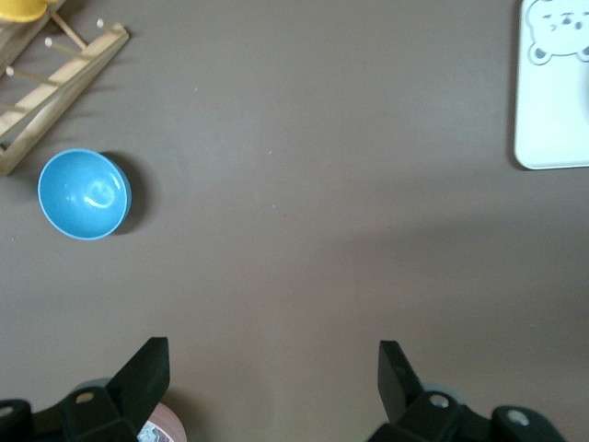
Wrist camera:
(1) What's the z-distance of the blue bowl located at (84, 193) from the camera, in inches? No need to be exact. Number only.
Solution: 22
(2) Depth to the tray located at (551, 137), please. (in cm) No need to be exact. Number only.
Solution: 55
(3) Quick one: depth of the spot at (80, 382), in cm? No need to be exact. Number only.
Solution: 64
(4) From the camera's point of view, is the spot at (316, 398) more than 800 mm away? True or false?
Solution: False.
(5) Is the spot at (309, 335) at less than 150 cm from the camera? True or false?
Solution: True.
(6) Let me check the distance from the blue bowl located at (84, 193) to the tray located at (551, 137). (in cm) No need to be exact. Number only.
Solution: 74
